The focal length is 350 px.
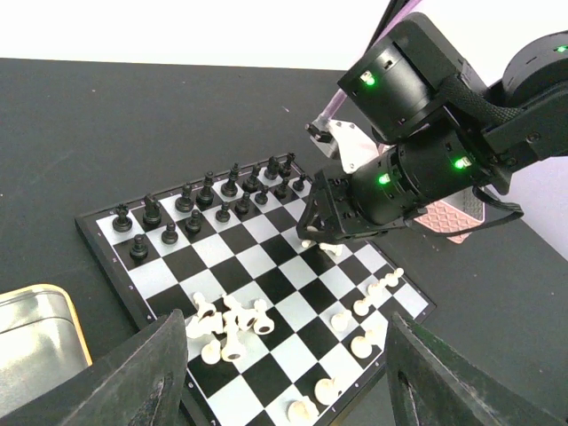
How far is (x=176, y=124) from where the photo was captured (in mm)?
484

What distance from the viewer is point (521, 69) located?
0.21 metres

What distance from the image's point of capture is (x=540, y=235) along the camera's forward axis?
0.65 m

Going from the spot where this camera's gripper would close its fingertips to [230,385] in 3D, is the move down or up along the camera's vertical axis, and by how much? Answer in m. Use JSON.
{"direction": "down", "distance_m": 0.100}

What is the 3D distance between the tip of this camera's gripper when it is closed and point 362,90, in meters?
0.19

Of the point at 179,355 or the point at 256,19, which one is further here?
the point at 256,19

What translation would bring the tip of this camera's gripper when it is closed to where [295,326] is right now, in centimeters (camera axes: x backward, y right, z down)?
(-22.5, 0.8, 6.9)

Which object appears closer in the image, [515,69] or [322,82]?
[515,69]

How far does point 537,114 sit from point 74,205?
0.39m

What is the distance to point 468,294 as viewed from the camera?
17.67 inches

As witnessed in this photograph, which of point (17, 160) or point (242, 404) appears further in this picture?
point (17, 160)

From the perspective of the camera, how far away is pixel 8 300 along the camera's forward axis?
22.7 cm

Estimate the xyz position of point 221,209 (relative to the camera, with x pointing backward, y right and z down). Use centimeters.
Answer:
(-38.2, -7.0, -0.6)

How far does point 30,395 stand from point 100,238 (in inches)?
5.13

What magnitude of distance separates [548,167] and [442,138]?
1.741 feet

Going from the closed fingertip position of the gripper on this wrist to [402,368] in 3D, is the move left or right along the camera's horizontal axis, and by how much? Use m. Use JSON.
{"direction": "right", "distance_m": 0.027}

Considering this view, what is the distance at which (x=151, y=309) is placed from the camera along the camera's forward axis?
0.948 ft

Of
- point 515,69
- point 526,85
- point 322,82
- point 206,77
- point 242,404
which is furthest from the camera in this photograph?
point 322,82

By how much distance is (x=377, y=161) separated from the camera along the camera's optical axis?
0.951 ft

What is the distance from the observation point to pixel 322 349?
0.32 meters

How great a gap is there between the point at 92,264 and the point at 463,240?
49.1 cm

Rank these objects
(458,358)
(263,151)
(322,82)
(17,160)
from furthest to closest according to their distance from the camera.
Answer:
(322,82) → (263,151) → (17,160) → (458,358)

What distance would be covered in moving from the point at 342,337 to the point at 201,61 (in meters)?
0.57

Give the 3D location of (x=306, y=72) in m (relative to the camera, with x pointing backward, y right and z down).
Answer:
(-0.743, 0.045, -0.306)

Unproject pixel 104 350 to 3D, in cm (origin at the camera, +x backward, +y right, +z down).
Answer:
(-27.1, -14.3, 10.6)

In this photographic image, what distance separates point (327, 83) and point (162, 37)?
334mm

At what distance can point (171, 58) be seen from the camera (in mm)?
626
